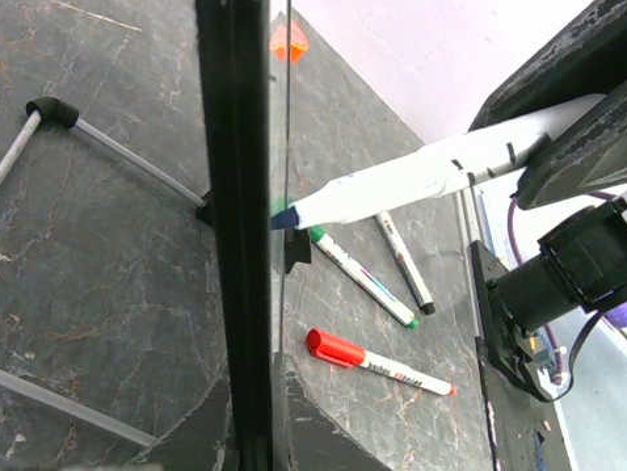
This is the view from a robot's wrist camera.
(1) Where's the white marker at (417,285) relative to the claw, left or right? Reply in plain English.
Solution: With the gripper as reference, the white marker at (417,285) sits to the right.
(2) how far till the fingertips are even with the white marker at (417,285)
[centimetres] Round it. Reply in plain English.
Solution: Ignoring sideways offset, the white marker at (417,285) is ahead of the fingertips along the gripper's pointing direction by 22 centimeters.
